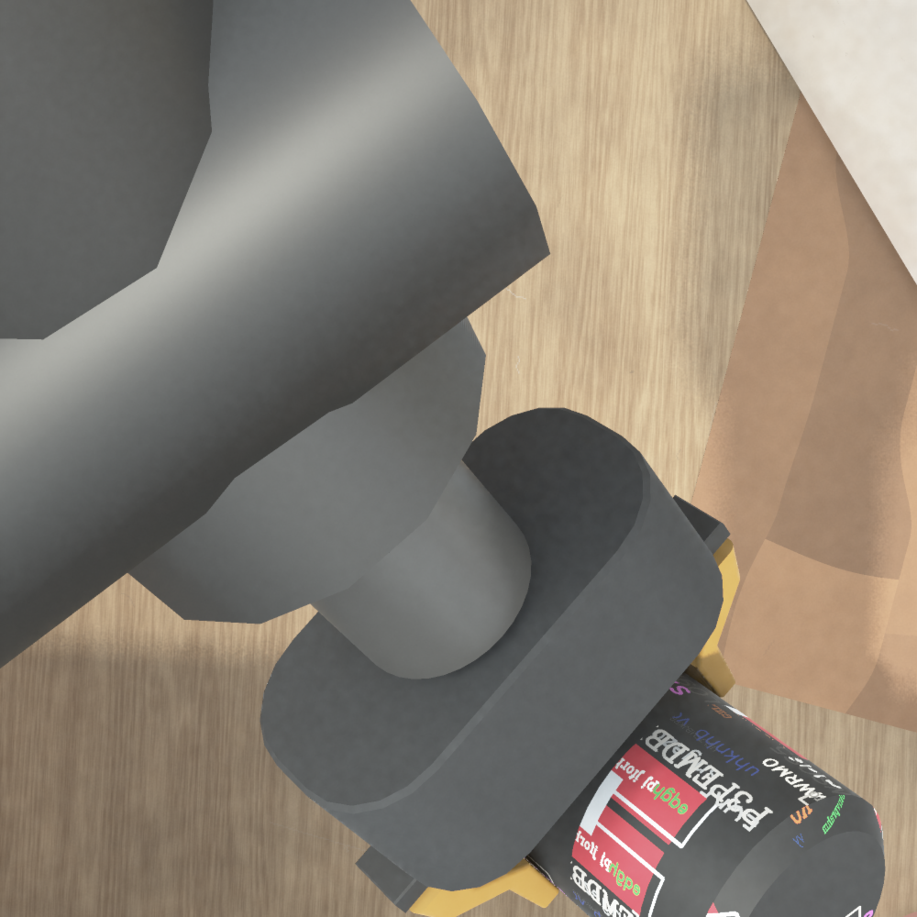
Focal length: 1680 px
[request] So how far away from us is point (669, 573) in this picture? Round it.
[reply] 15 inches
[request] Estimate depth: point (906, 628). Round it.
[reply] 27 inches
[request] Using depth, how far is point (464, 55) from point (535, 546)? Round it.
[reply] 14 inches
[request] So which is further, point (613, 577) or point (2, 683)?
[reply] point (2, 683)
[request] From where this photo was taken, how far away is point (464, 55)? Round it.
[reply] 27 inches
